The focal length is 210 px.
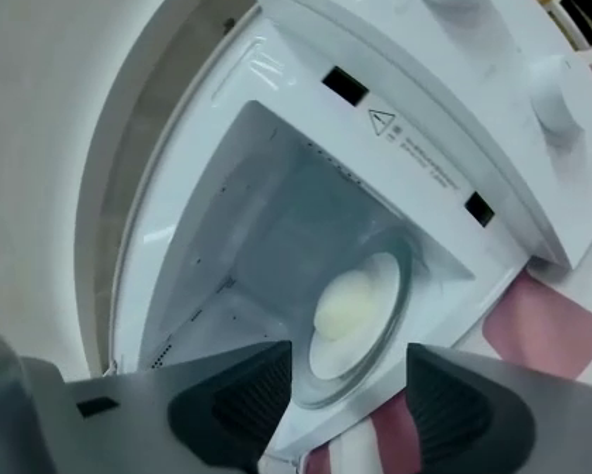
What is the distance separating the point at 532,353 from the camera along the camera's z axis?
0.07 meters

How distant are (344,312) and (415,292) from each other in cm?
7.6

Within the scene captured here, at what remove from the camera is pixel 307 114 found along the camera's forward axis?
99mm

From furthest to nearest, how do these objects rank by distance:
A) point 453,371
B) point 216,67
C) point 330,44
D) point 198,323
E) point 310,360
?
point 198,323 → point 310,360 → point 216,67 → point 330,44 → point 453,371

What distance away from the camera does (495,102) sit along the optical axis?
0.05 metres

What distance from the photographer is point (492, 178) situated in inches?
2.89

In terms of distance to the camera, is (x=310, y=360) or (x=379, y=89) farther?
(x=310, y=360)

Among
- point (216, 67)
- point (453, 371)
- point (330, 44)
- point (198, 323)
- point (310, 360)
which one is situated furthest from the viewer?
point (198, 323)

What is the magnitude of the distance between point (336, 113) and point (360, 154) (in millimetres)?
24

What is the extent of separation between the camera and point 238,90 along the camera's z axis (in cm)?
10.2

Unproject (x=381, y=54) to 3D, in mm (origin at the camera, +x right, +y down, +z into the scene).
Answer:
(29, -73, 65)

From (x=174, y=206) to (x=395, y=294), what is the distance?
0.18 m

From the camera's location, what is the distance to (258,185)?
0.31m

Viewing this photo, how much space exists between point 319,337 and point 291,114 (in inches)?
9.10

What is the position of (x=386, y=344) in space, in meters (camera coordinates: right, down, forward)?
(0.071, 0.089, 0.150)

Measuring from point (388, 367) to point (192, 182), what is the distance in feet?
0.60

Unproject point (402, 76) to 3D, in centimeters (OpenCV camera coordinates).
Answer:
(4.0, -6.7, 6.8)

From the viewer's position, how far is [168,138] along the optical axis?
0.11 m

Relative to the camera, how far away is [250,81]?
0.10 metres

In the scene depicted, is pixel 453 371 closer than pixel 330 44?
Yes

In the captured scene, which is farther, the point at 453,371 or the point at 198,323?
the point at 198,323

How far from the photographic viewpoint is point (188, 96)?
104mm

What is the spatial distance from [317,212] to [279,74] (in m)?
0.28
